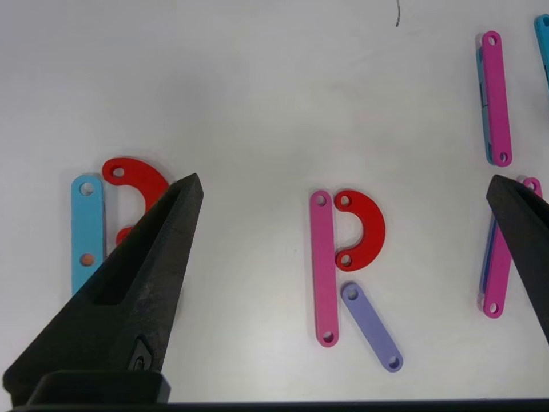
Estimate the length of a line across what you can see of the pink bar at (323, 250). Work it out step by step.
True size ≈ 13.1 cm
Endpoints: (320, 190), (328, 346)
Size in pixels = √((328 − 320)² + (346 − 190)²) = 156 px
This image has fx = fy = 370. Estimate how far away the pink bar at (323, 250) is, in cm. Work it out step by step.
Distance from the camera = focal length × true size ÷ size in pixels = 370 × 13.1 ÷ 156 = 31.1 cm
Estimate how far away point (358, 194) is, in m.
0.322
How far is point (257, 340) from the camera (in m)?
0.299
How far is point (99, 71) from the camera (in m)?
0.286
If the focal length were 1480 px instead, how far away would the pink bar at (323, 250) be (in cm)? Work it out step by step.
Distance from the camera = focal length × true size ÷ size in pixels = 1480 × 13.1 ÷ 156 = 124.3 cm
